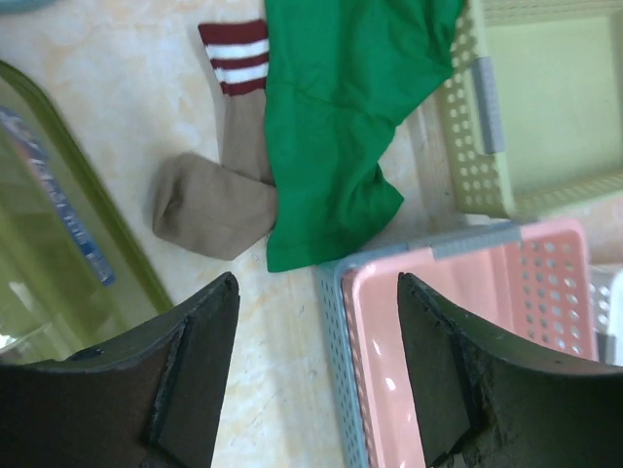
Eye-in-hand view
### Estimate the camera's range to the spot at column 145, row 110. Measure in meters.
0.317 meters

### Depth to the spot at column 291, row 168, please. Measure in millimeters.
331 millimeters

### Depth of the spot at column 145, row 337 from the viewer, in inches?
3.4 inches

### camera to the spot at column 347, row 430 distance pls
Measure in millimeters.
357 millimeters

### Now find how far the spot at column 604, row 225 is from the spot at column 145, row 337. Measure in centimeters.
55.8 centimeters

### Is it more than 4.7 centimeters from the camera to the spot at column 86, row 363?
Yes

